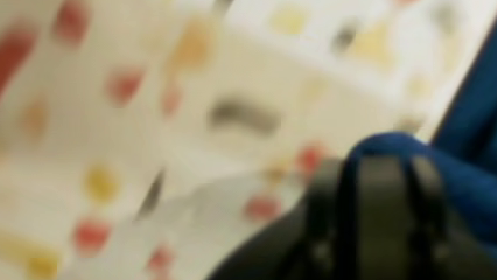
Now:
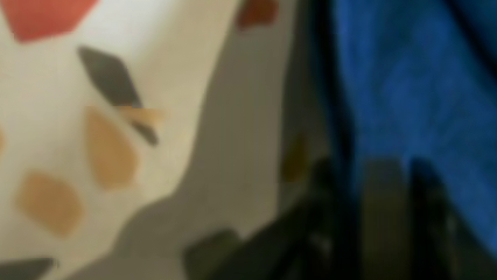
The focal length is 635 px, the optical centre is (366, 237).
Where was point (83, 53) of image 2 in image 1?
[432, 12]
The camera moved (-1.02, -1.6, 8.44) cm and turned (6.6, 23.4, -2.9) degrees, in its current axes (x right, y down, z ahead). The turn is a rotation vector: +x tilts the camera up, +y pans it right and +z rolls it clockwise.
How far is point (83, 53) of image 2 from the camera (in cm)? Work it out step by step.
Same point in image 1: (432, 12)
Lens distortion: small
With the camera's turn undone = (432, 12) rotated by (-6.6, -23.4, 2.9) degrees = (178, 82)
Parallax in x = 178 − 83 = 95 px
Pixels from centre = 178 − 366 = -188 px
Depth = (focal length × move right − pixels from centre × move ahead) ÷ parallax = (635 × (-1.02) − (-188) × 8.44) ÷ 95 = (-647.7 − (-1586.72)) ÷ 95 = 939.02 ÷ 95 = 9.9 cm
